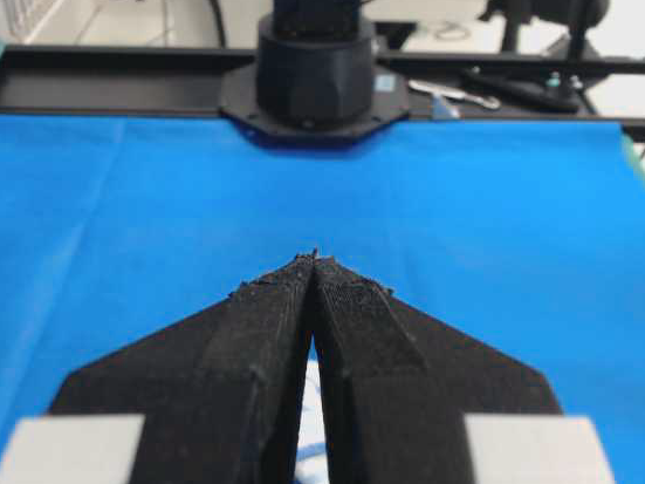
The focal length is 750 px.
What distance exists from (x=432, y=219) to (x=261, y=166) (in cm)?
17.6

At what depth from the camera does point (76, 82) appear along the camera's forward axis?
893 millimetres

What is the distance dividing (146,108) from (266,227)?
0.285 metres

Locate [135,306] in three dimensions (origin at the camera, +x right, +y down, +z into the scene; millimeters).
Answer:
(-36, 13, 144)

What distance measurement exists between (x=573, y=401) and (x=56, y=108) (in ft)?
2.603

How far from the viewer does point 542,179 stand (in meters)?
0.715

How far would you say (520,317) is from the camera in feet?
0.416

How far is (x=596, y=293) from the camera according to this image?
0.577 m

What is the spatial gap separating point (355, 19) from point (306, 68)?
0.070 metres

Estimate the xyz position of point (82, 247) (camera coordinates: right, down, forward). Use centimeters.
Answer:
(-19.8, 0.5, 60.8)

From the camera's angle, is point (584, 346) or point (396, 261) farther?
point (396, 261)

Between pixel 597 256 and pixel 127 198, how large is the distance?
0.410m

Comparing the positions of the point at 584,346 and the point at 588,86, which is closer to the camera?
the point at 584,346

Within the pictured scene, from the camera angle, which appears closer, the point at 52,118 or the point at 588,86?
the point at 52,118

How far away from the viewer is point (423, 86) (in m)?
0.907

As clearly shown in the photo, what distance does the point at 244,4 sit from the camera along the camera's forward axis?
1555 mm

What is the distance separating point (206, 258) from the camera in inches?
23.71

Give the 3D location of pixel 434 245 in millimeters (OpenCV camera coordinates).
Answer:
(94, 3, 625)

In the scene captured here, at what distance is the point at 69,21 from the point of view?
9.623 ft

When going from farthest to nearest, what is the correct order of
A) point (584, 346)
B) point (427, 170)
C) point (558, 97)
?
point (558, 97) > point (427, 170) > point (584, 346)

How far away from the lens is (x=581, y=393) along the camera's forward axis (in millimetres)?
104

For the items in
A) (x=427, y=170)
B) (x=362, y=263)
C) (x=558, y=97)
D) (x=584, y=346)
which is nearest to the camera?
(x=584, y=346)

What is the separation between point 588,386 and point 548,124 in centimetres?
74.4
